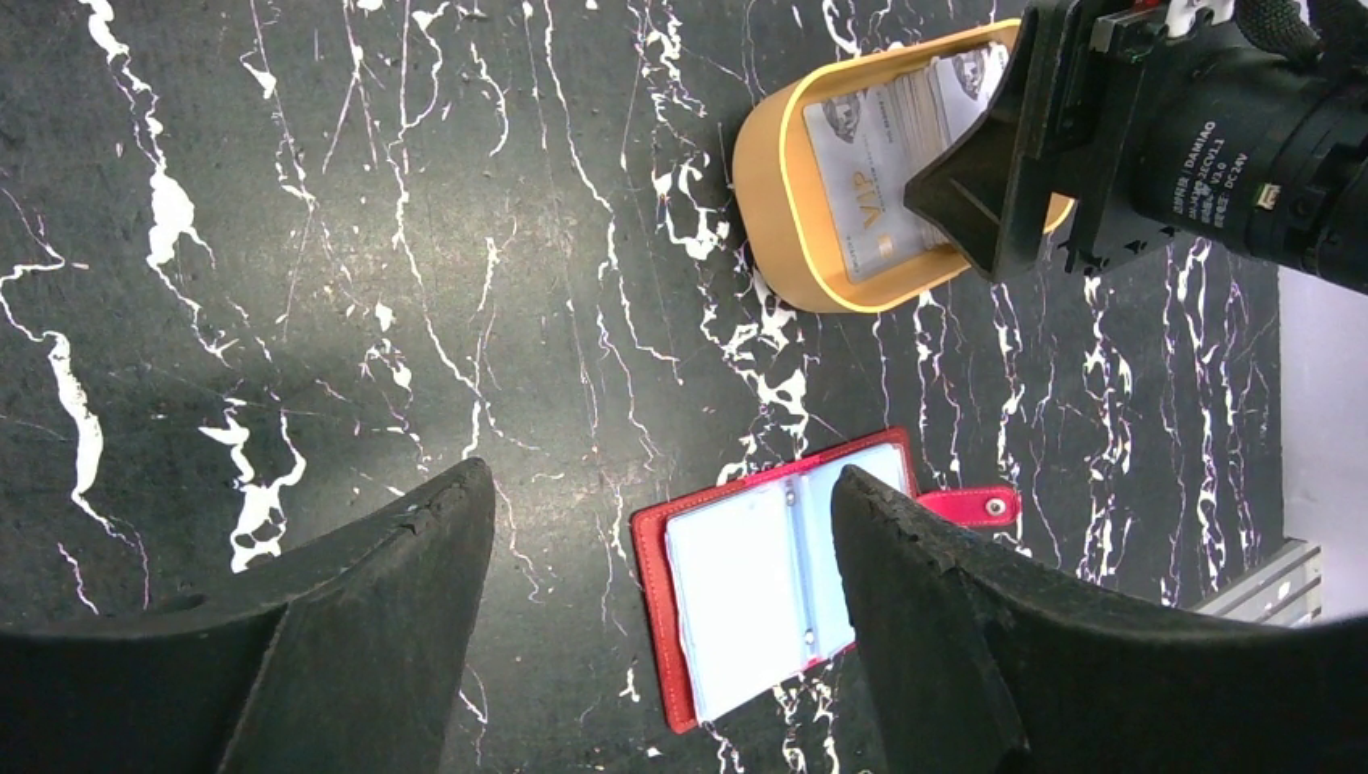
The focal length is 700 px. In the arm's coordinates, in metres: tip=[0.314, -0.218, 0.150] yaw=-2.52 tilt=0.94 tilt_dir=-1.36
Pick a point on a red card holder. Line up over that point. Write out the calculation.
Red card holder: pixel (984, 507)
Going straight down, the gripper lands at: (496, 426)
Offset right in the image ≈ 0.252 m
Offset up in the image ≈ -0.052 m
Image right, in the arm's axes = (cos(yaw), sin(yaw)) = (cos(-2.52), sin(-2.52)) = (-0.813, -0.582)
Image up, in the arm's axes = (-sin(yaw), cos(yaw)) = (0.582, -0.813)
Move = offset right × image right + offset up × image up = 0.252 × (-0.813, -0.582) + (-0.052) × (0.582, -0.813) = (-0.235, -0.104) m
Goal = tip + move = (0.314, -0.218) + (-0.235, -0.104) = (0.079, -0.322) m
Length of the move = √((-0.235)² + (-0.104)²) = 0.257 m
Lined up already (within 0.02 m)? 0.257 ≥ 0.02, so no
